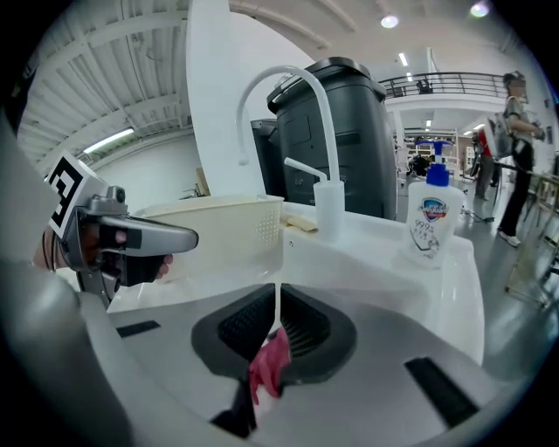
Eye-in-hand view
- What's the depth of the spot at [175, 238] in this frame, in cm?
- 11.5cm
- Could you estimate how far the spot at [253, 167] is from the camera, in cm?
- 59.8cm
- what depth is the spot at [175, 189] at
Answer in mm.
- 3000mm
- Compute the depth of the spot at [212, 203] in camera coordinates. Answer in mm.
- 439mm
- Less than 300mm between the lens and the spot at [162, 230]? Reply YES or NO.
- YES
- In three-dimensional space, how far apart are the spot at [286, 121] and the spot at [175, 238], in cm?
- 70.7cm
